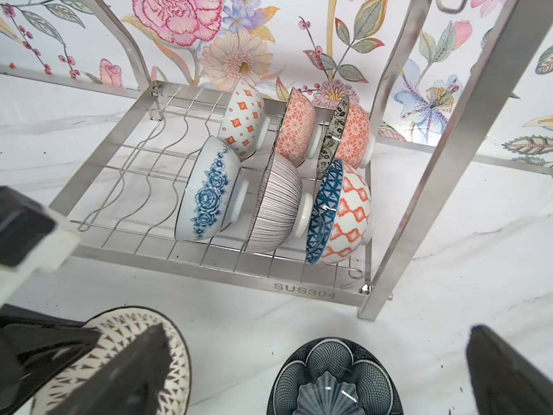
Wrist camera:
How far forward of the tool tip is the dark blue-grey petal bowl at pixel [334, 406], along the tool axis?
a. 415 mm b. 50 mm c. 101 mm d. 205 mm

c

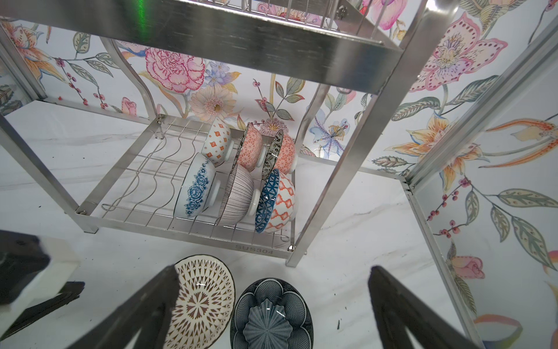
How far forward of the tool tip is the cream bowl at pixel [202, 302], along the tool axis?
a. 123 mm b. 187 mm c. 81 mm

a

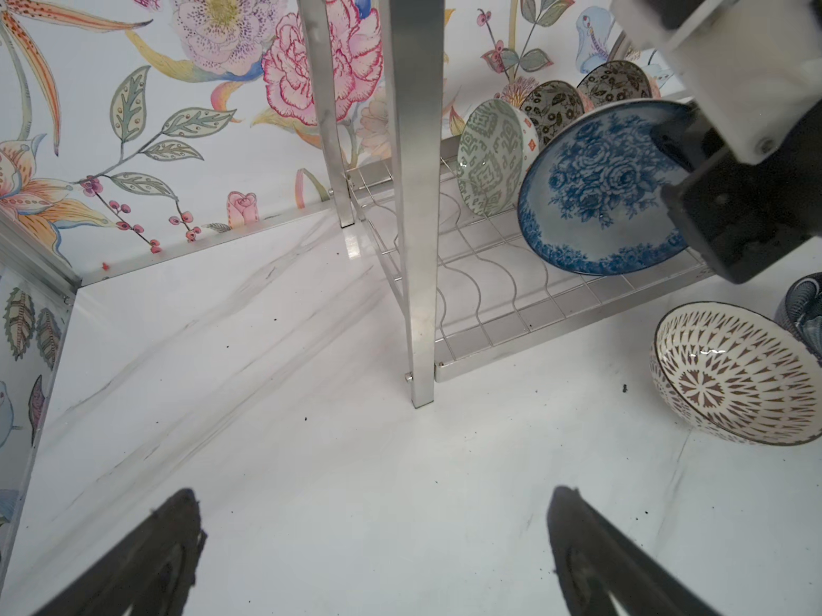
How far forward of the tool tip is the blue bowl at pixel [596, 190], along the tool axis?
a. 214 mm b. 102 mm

a

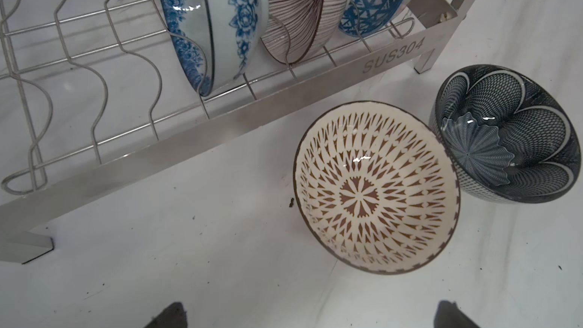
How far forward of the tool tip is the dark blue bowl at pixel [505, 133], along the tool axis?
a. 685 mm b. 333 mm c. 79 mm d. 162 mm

d

